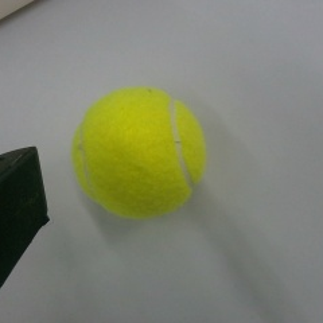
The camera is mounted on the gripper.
how wide would u say the ball at pixel 139,152 is
Give it in cm.
about 6.5 cm

